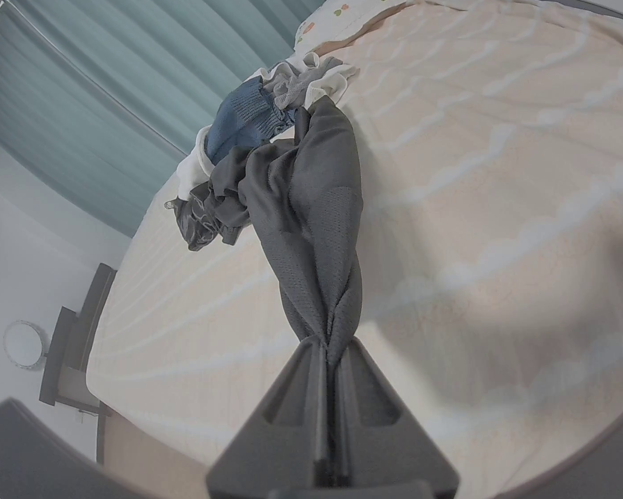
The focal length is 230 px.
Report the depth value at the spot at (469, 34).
approximately 193 mm
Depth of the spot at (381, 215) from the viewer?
approximately 185 mm
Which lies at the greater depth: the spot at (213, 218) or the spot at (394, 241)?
the spot at (213, 218)
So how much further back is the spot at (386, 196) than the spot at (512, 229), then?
approximately 78 mm
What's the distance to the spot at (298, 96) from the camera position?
approximately 355 mm
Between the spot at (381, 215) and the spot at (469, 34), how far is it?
approximately 315 mm
